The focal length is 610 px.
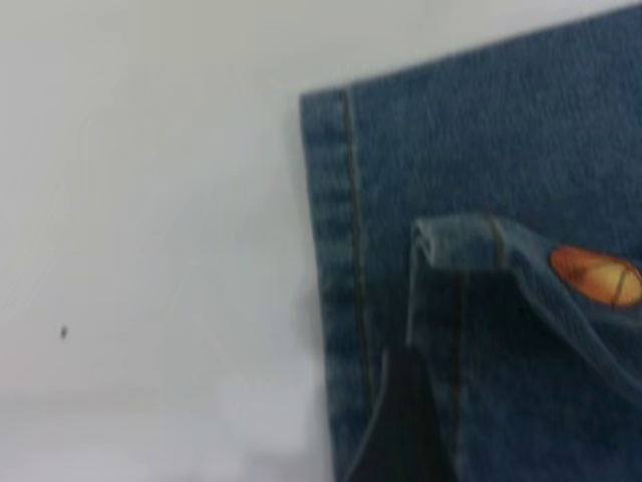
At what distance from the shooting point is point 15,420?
180mm

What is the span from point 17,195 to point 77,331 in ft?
0.166

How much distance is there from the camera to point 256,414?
0.181 meters

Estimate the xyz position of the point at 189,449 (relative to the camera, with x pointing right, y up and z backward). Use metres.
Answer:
(-0.040, -0.059, -0.179)

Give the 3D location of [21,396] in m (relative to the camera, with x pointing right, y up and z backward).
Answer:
(-0.091, -0.044, -0.184)

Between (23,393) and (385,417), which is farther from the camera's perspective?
(23,393)

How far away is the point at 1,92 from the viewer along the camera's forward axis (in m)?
0.206

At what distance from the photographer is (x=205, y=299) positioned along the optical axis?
0.624ft

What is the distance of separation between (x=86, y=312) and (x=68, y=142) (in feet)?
0.191

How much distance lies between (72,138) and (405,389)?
153 millimetres

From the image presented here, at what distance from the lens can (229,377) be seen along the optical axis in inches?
7.24

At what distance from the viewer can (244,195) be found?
19.8 cm

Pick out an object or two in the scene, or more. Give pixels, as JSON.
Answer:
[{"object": "orange ball", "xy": [595, 276]}]

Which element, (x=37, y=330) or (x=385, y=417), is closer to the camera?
(x=385, y=417)

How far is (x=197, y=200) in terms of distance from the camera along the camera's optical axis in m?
0.198

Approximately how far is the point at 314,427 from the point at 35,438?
0.267 ft

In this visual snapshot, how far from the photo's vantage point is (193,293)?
0.191 meters
